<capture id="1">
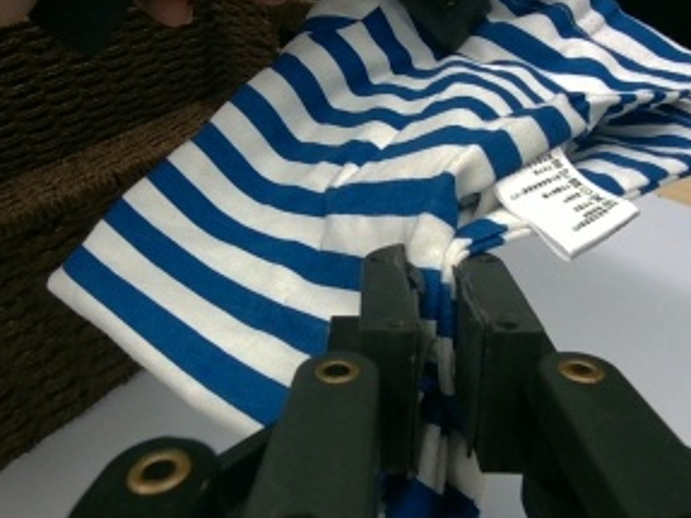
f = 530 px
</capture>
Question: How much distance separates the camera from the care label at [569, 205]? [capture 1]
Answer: 0.116m

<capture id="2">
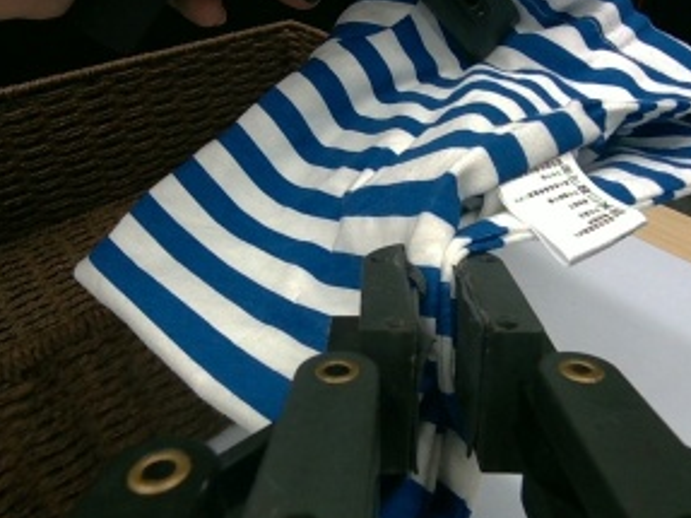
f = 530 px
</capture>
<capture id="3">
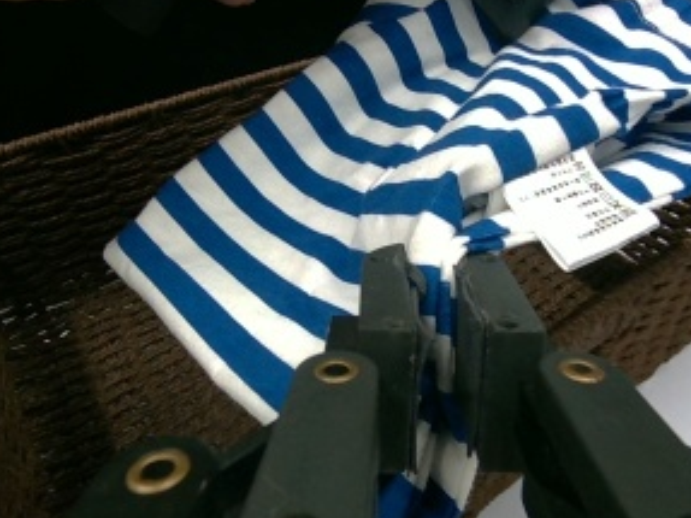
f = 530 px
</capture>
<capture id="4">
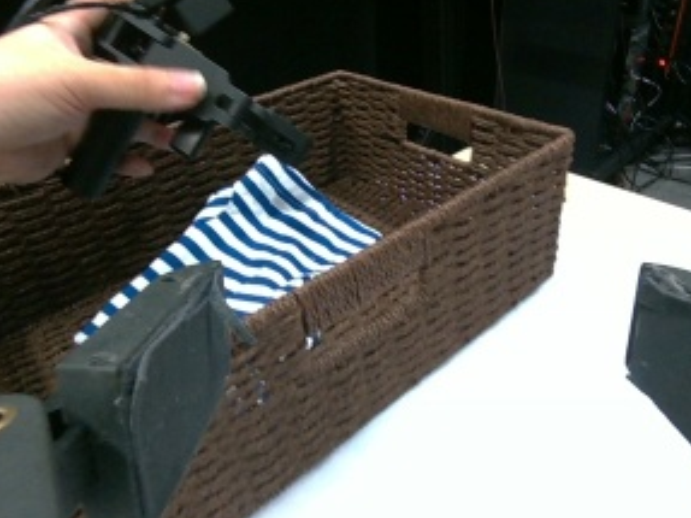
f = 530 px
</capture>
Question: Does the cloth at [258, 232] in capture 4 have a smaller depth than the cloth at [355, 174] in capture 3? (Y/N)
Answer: N

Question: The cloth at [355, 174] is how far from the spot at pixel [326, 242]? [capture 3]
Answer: 0.027m

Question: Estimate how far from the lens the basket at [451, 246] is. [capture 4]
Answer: 0.301m

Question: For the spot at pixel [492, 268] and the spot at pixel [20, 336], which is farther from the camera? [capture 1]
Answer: the spot at pixel [20, 336]

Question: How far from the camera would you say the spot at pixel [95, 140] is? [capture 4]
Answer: 0.316m

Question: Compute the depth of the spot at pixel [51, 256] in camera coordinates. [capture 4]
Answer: 0.417m

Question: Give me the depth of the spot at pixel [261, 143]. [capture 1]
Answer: 0.182m

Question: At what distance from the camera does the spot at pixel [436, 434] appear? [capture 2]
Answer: 0.093m

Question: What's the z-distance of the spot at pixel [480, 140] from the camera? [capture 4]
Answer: 0.407m

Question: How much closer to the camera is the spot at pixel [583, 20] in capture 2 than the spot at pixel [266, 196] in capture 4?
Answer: 0.242m

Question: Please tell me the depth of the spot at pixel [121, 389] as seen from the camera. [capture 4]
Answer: 0.065m

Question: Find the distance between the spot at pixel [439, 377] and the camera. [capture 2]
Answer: 0.094m

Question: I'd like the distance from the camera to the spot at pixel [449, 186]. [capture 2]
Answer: 0.118m

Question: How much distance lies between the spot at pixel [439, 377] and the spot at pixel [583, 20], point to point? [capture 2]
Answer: 0.154m

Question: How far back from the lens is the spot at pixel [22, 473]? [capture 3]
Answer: 0.254m

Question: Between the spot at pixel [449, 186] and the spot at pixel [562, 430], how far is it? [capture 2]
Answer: 0.068m

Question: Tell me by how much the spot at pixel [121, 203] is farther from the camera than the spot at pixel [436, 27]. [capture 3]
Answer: 0.156m

